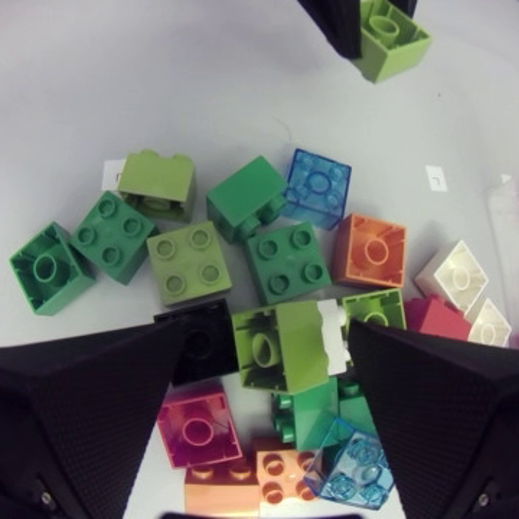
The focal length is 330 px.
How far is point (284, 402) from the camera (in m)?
0.12
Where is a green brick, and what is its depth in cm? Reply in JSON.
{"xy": [188, 260], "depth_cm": 14.0}
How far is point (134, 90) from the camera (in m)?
0.18
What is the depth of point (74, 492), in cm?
4.3
